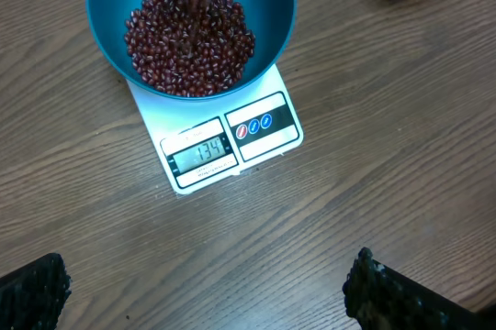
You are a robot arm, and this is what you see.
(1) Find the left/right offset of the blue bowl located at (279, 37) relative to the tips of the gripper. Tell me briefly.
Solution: About 2.3 inches to the right.
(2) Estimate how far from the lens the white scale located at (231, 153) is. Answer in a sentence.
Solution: The camera is 12.5 inches from the white scale located at (231, 153).
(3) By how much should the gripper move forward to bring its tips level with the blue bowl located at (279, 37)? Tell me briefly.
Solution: Looks like 8.4 inches.
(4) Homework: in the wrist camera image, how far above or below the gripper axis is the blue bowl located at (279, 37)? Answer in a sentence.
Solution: Go 2.3 inches up.
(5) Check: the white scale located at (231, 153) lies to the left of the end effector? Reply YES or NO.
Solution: NO
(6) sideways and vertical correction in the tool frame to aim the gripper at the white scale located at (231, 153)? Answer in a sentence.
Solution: To center the white scale located at (231, 153) on the tool axis, the gripper moves 0.8 inches to the right and 2.2 inches down.
